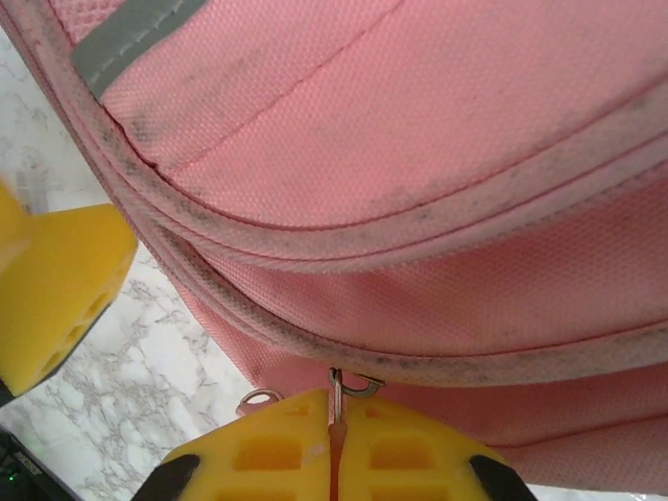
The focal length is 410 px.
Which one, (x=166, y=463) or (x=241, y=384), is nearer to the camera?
(x=166, y=463)

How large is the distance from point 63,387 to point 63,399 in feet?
0.037

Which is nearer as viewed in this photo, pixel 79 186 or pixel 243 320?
pixel 243 320

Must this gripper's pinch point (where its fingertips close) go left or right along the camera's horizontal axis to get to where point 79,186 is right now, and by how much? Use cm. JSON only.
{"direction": "left", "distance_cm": 18.5}

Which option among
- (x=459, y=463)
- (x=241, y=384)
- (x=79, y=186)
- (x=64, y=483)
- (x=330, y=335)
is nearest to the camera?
(x=459, y=463)

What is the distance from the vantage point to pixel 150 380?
279mm

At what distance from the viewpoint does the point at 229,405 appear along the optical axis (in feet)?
0.788

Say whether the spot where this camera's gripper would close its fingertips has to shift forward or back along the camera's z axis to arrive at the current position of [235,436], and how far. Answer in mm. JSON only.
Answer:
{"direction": "back", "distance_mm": 23}

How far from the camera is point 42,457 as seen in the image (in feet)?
1.279

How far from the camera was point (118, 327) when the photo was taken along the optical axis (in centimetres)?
29.2

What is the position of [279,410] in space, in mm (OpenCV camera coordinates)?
(-11, 31, 80)

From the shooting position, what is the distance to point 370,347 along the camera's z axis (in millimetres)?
84

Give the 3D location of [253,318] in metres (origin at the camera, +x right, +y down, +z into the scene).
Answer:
(-0.017, 0.014, 0.088)

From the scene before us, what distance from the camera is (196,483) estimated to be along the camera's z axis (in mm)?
57

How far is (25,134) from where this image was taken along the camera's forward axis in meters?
0.329

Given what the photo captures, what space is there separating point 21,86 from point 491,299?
0.398m

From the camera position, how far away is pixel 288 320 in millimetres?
88

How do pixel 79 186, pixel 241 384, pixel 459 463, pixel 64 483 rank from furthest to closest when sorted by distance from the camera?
pixel 64 483, pixel 79 186, pixel 241 384, pixel 459 463

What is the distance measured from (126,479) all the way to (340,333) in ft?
1.045

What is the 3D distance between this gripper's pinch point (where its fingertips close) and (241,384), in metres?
0.154

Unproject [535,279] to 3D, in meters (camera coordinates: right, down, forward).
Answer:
(0.034, 0.004, 0.069)

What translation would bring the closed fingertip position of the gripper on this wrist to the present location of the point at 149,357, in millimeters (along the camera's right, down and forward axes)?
(-125, 34, 183)

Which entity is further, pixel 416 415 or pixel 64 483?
pixel 64 483

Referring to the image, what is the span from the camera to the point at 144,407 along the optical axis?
28.7cm

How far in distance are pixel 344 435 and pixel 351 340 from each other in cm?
2.0

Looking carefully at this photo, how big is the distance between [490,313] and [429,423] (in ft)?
0.074

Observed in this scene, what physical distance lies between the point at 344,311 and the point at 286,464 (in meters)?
0.030
